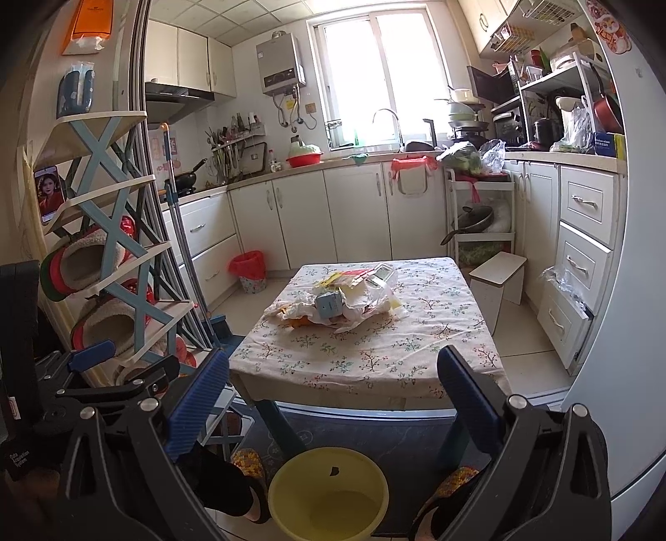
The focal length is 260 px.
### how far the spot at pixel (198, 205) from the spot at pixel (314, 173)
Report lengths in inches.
30.6 in

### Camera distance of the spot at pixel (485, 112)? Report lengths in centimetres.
136.9 cm

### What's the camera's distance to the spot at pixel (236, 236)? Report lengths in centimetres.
183.1 cm

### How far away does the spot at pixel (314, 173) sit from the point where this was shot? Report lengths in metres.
1.532 m

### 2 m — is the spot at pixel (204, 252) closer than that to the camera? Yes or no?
yes

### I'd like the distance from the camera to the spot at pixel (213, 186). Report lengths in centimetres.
206.1 cm

